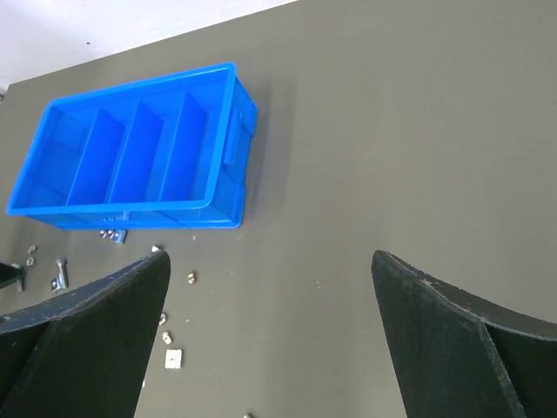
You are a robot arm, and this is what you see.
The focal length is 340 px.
The front-to-back separation from the blue tray seen at column 234, row 165 back to the surface at column 144, row 153 is 0.08 metres.
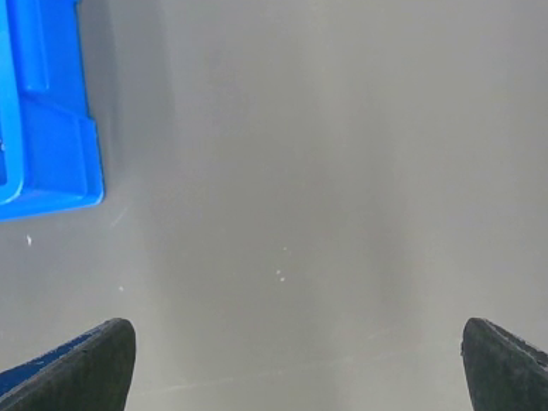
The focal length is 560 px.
The front-to-back separation from the table seen at column 424, row 122 back to the surface at column 116, row 240 is 0.05 metres.
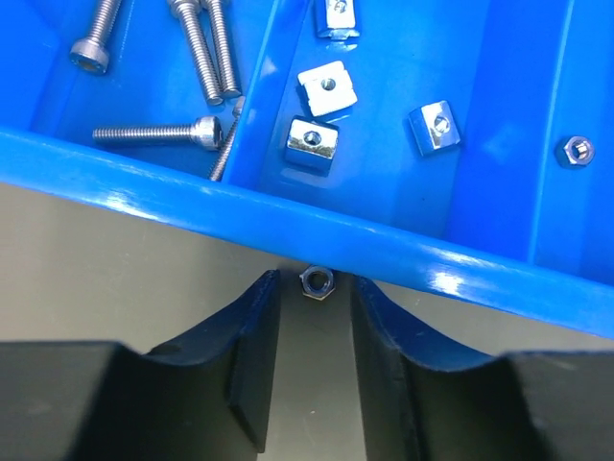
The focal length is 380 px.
The front-to-back separation from the blue tray seen at column 384, row 245 back to the loose hex nut seen at column 316, row 283 is 0.08 metres.
